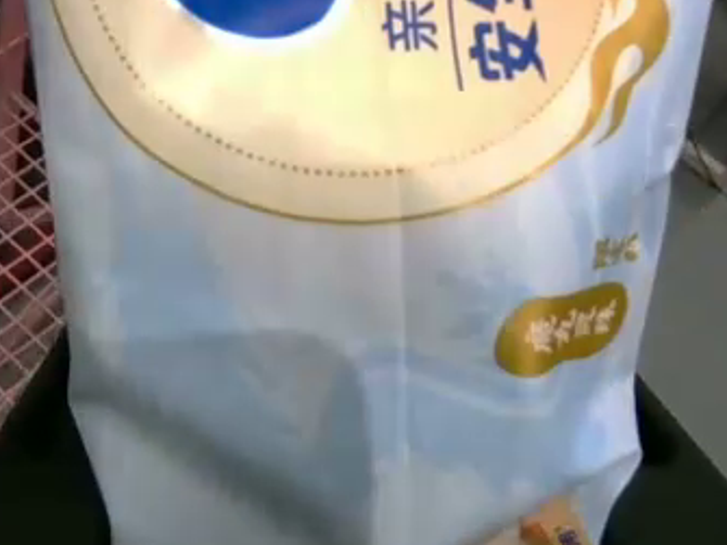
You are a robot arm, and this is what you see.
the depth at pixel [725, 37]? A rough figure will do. 7 ft
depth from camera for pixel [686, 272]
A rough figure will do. 5 ft
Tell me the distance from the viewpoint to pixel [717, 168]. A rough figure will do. 6 ft
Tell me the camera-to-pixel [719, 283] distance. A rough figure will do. 5 ft
